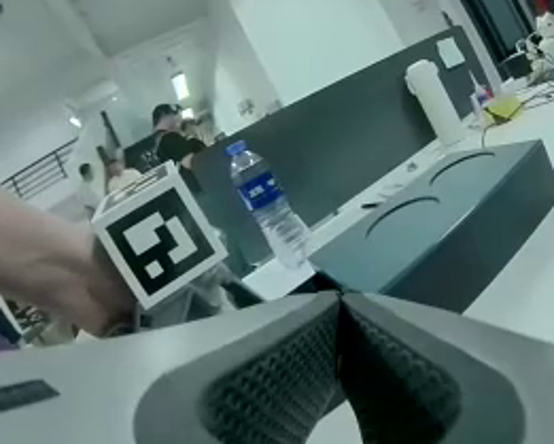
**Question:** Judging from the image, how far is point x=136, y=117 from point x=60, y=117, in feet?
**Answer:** 2.8 feet

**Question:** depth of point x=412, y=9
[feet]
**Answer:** 8.9 feet

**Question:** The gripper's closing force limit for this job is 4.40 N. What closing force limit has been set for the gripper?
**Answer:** The gripper's closing force limit is 4.40 N.

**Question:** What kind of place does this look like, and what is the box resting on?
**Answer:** It looks like an indoor office or lab, and the box is resting on a white table.

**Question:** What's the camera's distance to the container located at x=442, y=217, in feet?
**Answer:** 0.8 feet

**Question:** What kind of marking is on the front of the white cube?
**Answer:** A black and white square marker pattern

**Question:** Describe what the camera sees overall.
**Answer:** A gripper with dark textured fingers points toward a white table with a clear plastic bottle and a dark blue-green box on it. A bare arm is at the left next to a white cube, and a dark divider runs behind the table. People can be seen in the background, and assorted items lie on the desk at the upper right.

